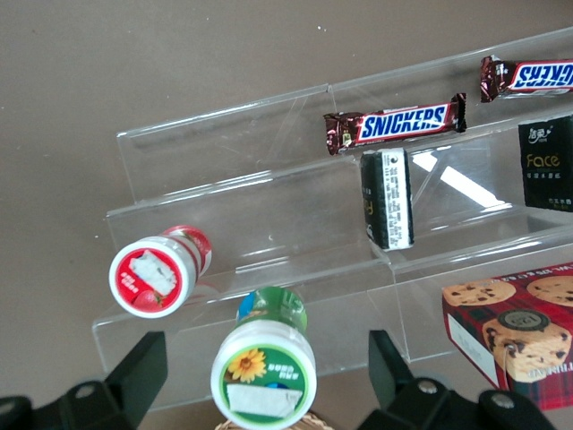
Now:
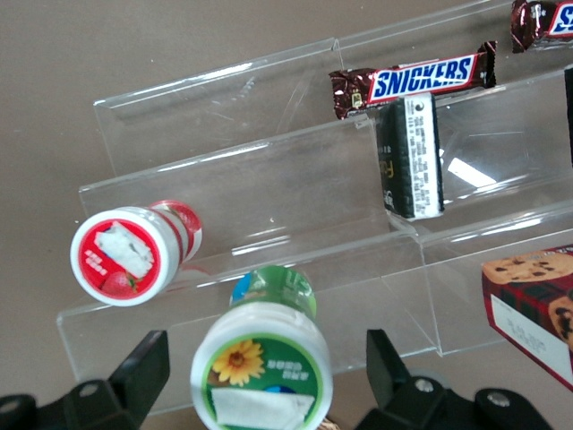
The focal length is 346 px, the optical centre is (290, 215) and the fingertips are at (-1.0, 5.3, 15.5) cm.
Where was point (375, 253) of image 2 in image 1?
[356, 277]
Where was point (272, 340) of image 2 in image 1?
[272, 349]
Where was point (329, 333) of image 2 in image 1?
[317, 342]
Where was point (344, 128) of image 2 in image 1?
[334, 167]
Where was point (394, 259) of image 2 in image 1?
[371, 283]
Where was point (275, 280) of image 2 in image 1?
[274, 301]
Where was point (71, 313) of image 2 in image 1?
[103, 321]
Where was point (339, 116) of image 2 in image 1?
[331, 153]
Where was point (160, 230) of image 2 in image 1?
[182, 257]
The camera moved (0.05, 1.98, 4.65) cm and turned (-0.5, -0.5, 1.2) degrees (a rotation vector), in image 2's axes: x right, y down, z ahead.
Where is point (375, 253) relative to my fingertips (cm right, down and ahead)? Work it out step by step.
Same point in image 1: (356, 277)
Lens distortion: small
Without the rotation = (356, 277) rotated by (0.5, 0.5, -1.2) degrees = (360, 273)
Disparity in y = 273 − 253 = 20 px
Pixels from centre = 273 − 215 = 58 px
Depth = (focal length × move down − pixels from centre × move ahead) / disparity = (346 × 1.98 − 58 × 4.65) / 20 = (685.08 − 269.7) / 20 = 415.38 / 20 = 20.8 cm
Right of the camera = (x − centre x) × depth / focal length = (375 − 290) × 20.8 / 346 = 5.1 cm
Down from the camera = (y − centre y) × depth / focal length = (253 − 215) × 20.8 / 346 = 2.3 cm
Offset = (right, down, depth) − fingertips = (5.1, 2.3, 20.8) − (-1.0, 5.3, 15.5) = (6.1, -3.0, 5.3) cm
Between the fingers? no
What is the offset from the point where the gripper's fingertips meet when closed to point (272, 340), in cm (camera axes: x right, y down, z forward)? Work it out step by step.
Same point in image 1: (272, 349)
Lens distortion: small
Without the rotation = (272, 349) rotated by (0.5, 0.5, -1.2) degrees = (278, 346)
Disparity in x = 278 − 272 = 6 px, too small to triangulate
Depth ≈ 12.6 cm
Right of the camera = (x − centre x) × depth / focal length = (272 − 290) × 12.6 / 346 = -0.7 cm
Down from the camera = (y − centre y) × depth / focal length = (340 − 215) × 12.6 / 346 = 4.6 cm
Offset = (right, down, depth) − fingertips = (-0.7, 4.6, 12.6) − (-1.0, 5.3, 15.5) = (0.3, -0.7, -2.9) cm
Between the fingers? maybe
